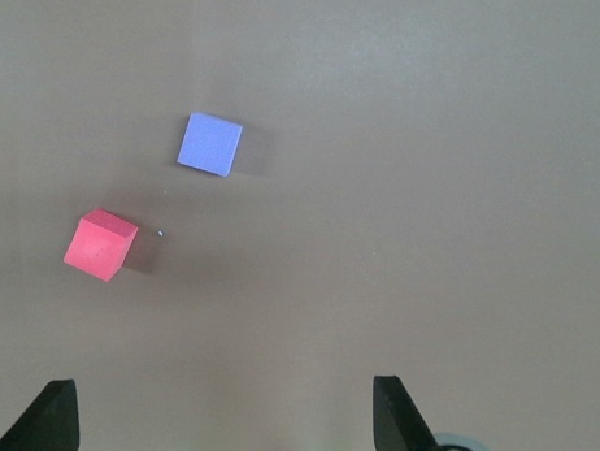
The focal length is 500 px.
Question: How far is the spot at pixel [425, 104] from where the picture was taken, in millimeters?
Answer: About 630mm from the camera.

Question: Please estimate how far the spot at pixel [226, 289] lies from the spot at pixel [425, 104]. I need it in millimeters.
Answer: It comes to 348mm.

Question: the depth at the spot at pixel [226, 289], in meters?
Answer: Depth: 0.67m.

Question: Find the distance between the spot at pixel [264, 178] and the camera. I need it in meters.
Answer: Estimated at 0.64m.

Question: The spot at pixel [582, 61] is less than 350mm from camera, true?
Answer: No

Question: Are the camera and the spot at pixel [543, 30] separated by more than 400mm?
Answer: Yes

